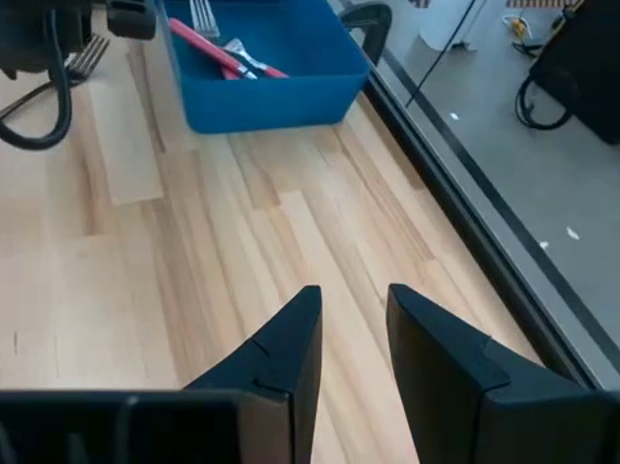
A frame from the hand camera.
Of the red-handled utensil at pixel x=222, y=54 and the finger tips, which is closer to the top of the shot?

the red-handled utensil at pixel x=222, y=54

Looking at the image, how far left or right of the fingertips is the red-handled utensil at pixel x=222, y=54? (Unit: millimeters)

left: 117 mm

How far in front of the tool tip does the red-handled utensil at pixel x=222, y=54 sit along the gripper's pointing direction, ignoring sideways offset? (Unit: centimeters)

41.1 cm

